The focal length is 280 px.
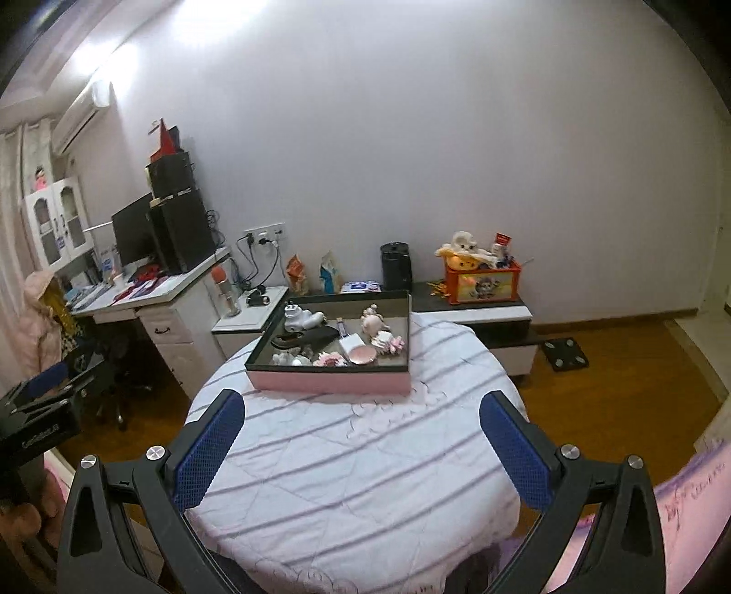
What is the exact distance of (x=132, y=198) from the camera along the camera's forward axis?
1.314 m

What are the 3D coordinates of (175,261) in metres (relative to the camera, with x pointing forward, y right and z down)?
(1.132, -0.891, -0.249)

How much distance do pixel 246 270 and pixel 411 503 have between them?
148.8 cm

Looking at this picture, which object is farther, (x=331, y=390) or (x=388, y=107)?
(x=388, y=107)

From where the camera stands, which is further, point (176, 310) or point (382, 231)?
point (382, 231)

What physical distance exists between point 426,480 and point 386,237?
1179mm

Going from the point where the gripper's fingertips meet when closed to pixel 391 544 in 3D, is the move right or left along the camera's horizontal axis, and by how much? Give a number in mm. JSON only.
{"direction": "right", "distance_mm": 33}

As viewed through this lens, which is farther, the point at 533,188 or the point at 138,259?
the point at 138,259

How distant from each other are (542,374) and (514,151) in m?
1.123

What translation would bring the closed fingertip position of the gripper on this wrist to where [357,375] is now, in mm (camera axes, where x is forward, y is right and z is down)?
(294, -5, 59)

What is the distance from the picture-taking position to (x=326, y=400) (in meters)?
0.443

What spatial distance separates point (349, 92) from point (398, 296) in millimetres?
1017

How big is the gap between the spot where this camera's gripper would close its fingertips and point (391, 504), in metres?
0.242

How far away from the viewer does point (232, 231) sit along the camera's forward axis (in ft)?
4.580

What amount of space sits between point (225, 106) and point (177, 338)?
3.869 feet

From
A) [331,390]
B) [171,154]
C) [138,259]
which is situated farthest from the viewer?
[138,259]

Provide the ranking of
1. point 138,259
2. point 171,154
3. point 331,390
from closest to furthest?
point 331,390 < point 171,154 < point 138,259

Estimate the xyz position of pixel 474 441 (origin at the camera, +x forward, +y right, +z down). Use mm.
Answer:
(329, 154, 172)

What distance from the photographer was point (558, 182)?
1027 mm

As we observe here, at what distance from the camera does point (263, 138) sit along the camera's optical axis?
1112mm

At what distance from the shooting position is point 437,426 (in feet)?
1.198

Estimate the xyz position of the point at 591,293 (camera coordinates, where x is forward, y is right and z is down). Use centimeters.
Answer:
(129.6, 141.9, -12.4)

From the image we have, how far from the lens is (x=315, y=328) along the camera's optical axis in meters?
0.584

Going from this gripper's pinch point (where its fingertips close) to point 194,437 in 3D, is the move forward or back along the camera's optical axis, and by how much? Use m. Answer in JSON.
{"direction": "back", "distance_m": 0.056}

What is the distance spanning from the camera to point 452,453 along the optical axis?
0.322 meters

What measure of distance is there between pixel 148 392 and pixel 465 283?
2114 mm

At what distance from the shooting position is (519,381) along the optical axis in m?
1.232
